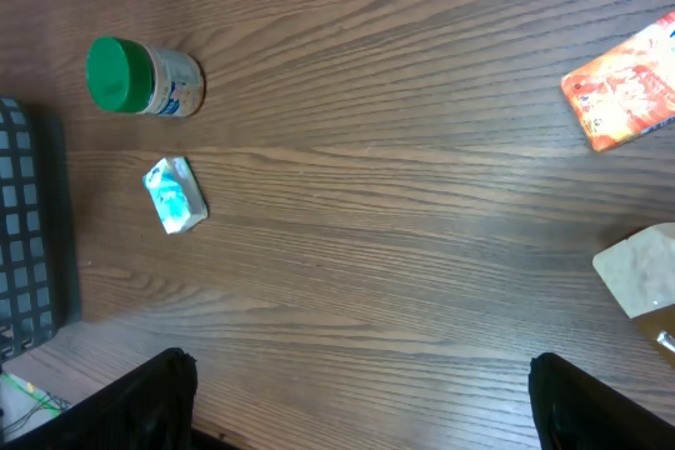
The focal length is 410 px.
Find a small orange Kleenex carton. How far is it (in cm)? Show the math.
Pixel: (663, 75)
Edge pixels: (625, 41), (669, 121)
Apparent size = sqrt((669 - 625)**2 + (121 - 41)**2) = 91 px
True size ~ 5.3 cm
Depth = focal length * true size / apparent size = 410 * 5.3 / 91 = 23.9 cm
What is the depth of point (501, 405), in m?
0.33
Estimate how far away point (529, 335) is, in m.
0.32
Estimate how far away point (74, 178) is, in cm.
57.1
